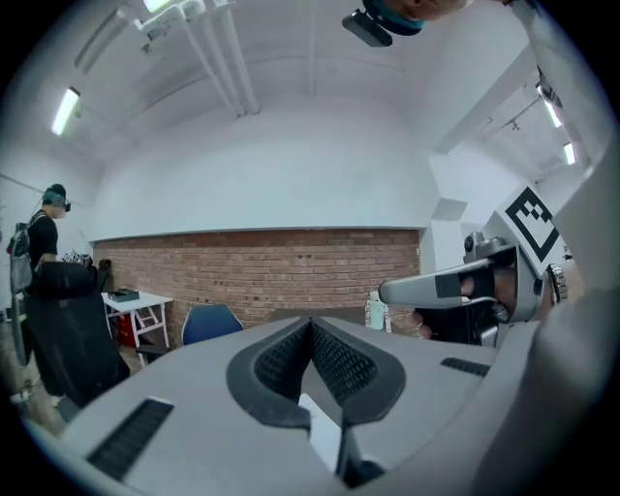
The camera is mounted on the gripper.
**Question:** Find the distance between point (393, 209) and the camera. Answer in a sentence.
**Answer:** The distance from the camera to point (393, 209) is 1.23 m.

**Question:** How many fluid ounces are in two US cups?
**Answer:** 16 fluid ounces

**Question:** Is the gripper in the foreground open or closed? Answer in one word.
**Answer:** Closed

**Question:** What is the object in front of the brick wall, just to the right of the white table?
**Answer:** It is a blue chair.

**Question:** Which of the two, point (203, 268) or the blue chair at (211, 321), is further from the camera? Answer in a sentence.
**Answer:** In this photo, of point (203, 268) and the blue chair at (211, 321), the more distant one is point (203, 268).

**Question:** Camera-to-point (444, 230) range? Answer in a sentence.
**Answer:** In camera coordinates, point (444, 230) has a depth of 1.13 m.

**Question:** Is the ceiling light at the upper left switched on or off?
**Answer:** Switched on

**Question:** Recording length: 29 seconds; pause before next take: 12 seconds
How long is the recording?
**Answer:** The recording is 29 seconds long.

